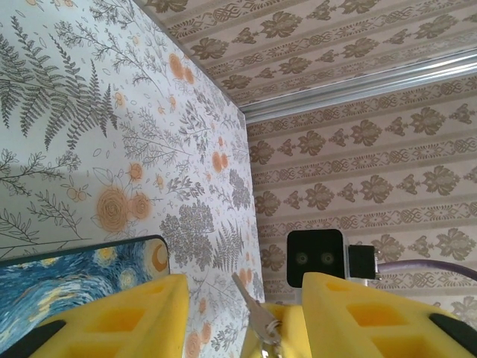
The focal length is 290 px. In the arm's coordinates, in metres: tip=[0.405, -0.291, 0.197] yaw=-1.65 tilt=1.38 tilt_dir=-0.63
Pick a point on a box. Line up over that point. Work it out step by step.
Box: pixel (67, 272)
Spot straight below the gripper: (22, 303)
Error right in the picture ≈ 0.017 m
Error up in the picture ≈ 0.016 m
Picture right, in the arm's axes = (cos(yaw), sin(yaw)) = (cos(-1.65), sin(-1.65)) = (-0.079, -0.997)
Picture up, in the arm's axes = (-sin(yaw), cos(yaw)) = (0.997, -0.079)
Move = error right × picture right + error up × picture up = 0.017 × (-0.079, -0.997) + 0.016 × (0.997, -0.079) = (0.015, -0.018) m
Goal = tip + move = (0.405, -0.291) + (0.015, -0.018) = (0.420, -0.309) m
Length of the move = √(0.015² + (-0.018)²) = 0.023 m
Lined up to begin with (within 0.02 m)? 0.023 ≥ 0.02, so no
